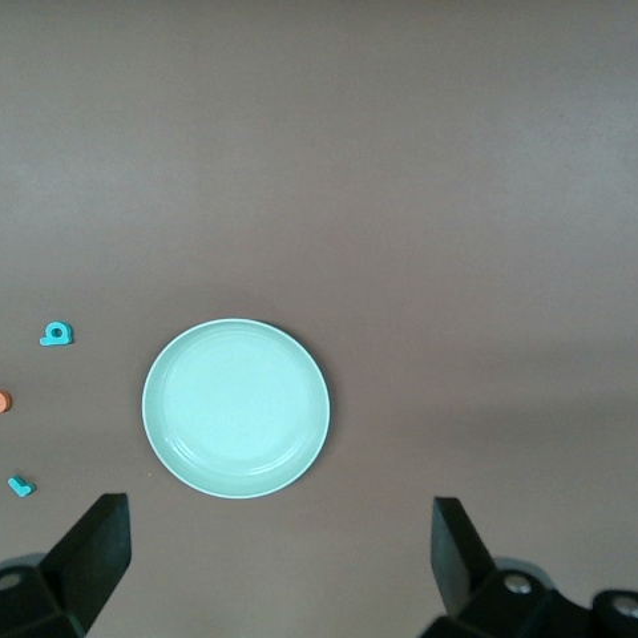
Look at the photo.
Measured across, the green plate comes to 20.0 cm.
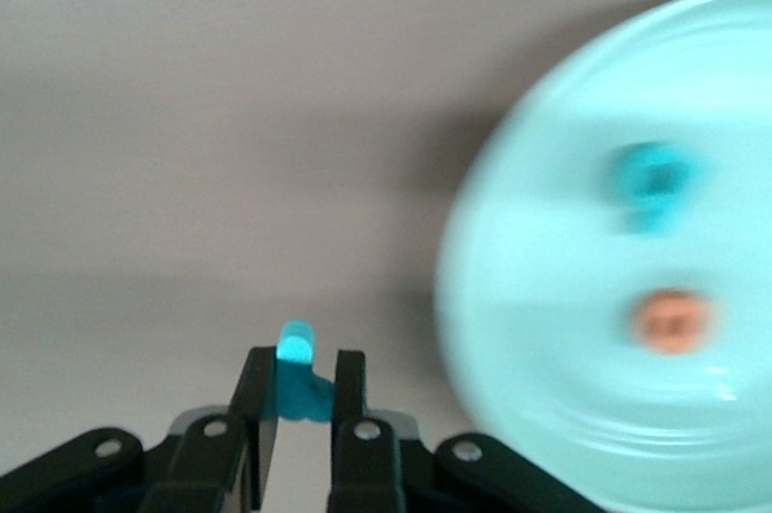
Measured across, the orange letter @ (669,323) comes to 2.8 cm.
